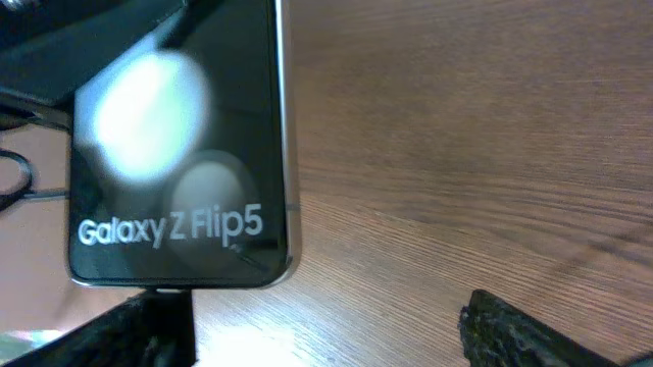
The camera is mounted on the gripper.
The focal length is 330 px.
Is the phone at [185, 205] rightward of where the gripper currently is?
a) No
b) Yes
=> a) No
